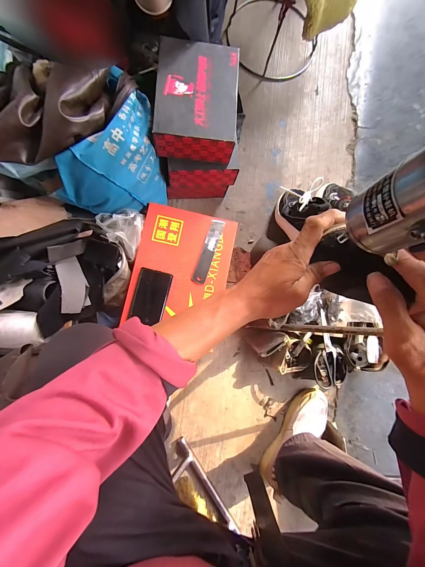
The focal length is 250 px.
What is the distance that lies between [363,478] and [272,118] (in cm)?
88.1

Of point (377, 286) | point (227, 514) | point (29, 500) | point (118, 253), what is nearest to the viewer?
point (29, 500)

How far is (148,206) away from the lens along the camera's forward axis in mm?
578

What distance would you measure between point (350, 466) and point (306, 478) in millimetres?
85

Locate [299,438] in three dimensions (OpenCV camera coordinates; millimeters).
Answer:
(211, 373, 607)

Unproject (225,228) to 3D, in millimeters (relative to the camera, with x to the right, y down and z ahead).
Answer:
(30, -129, 592)

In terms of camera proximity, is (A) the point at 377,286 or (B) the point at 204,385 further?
(B) the point at 204,385

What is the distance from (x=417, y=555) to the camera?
0.785ft

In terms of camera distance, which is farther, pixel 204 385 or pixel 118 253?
pixel 204 385

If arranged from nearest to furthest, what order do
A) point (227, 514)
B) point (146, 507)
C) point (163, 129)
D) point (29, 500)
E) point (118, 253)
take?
point (29, 500)
point (146, 507)
point (163, 129)
point (118, 253)
point (227, 514)

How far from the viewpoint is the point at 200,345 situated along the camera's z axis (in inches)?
10.62

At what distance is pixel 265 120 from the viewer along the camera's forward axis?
0.740 meters

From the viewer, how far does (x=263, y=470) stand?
627 millimetres

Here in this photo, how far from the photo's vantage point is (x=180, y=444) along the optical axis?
0.626 metres

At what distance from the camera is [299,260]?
11.23 inches

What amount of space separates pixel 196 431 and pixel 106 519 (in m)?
0.407

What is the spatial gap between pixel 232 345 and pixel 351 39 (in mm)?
975

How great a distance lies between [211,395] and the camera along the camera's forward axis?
2.171ft

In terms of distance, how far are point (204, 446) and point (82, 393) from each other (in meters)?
0.554

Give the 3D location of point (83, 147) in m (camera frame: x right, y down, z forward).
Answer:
(-0.228, -0.240, 0.446)

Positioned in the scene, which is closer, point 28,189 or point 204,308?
point 204,308

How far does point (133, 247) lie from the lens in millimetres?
557

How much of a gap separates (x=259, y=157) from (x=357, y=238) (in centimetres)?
62.1
